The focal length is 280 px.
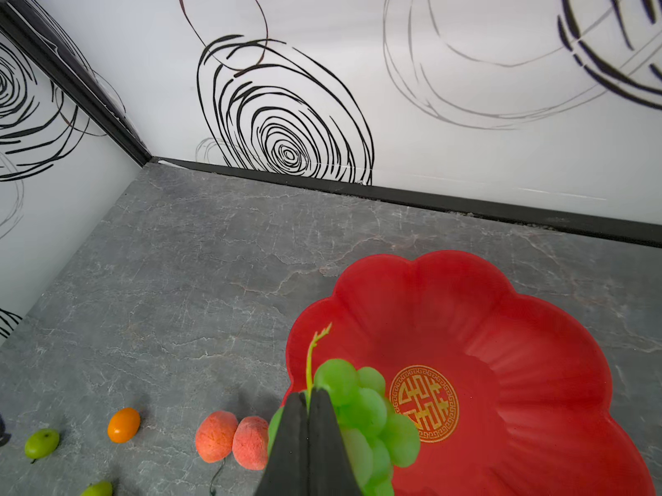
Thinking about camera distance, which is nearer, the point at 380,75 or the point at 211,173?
the point at 380,75

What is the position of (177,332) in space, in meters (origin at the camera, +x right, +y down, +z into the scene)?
(-0.216, 0.110, 0.373)

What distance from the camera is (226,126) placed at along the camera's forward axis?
48.3 centimetres

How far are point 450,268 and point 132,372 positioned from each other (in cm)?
41.9

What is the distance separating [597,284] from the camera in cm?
28.9

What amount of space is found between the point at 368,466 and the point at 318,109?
14.70 inches

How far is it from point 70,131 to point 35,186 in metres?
0.12

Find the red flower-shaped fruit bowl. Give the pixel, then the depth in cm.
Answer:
[520, 365], 25.7 cm

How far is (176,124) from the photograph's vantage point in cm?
53.5

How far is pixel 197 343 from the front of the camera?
357 millimetres

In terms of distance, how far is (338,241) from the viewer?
38.0 centimetres

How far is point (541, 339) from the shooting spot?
249 millimetres

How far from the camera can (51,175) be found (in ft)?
1.68

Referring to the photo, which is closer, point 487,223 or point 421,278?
point 421,278

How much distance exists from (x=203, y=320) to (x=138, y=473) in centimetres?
16.9

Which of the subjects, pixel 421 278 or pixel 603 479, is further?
pixel 421 278

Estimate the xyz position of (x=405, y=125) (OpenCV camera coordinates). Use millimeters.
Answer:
(88, -140, 347)

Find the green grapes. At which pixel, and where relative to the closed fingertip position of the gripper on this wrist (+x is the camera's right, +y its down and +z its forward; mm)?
(365,408), offset (24, 14, 26)

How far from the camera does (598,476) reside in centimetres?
20.0
